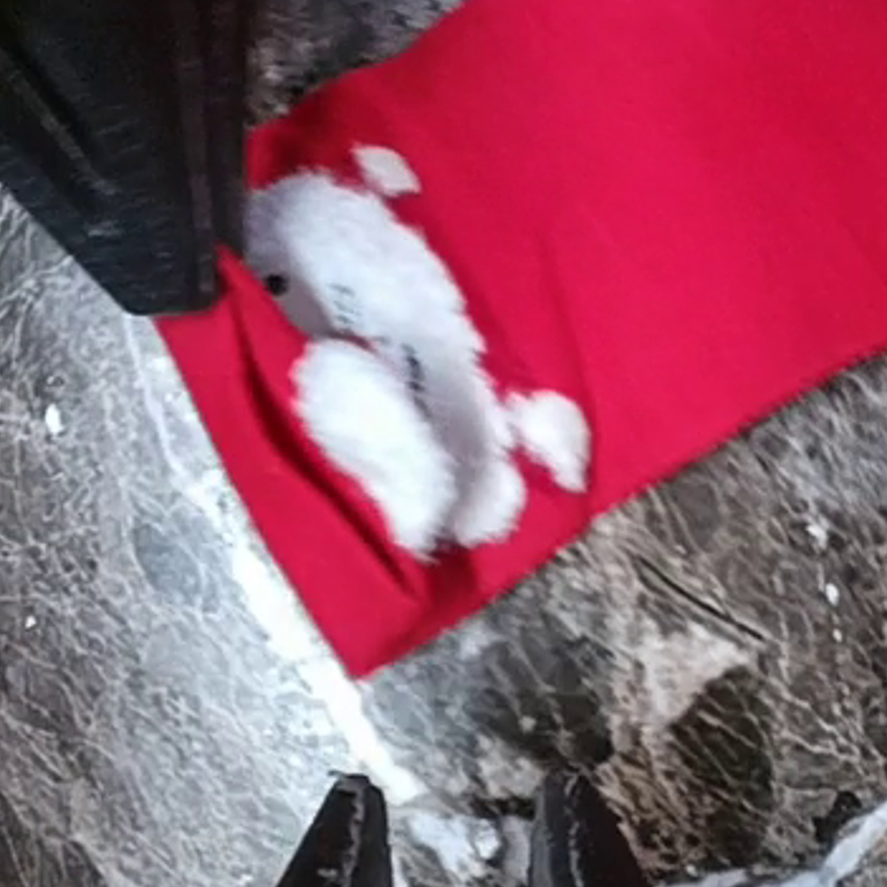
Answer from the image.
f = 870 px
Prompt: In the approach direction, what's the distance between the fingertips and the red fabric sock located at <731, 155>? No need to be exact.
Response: 8 cm.

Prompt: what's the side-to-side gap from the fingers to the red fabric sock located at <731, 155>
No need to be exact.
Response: Right: 4 cm.

